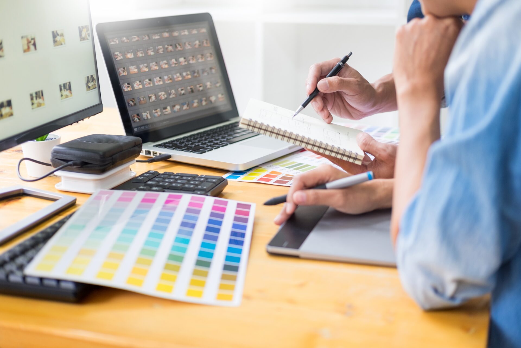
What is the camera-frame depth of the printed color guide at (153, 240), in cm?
87.0
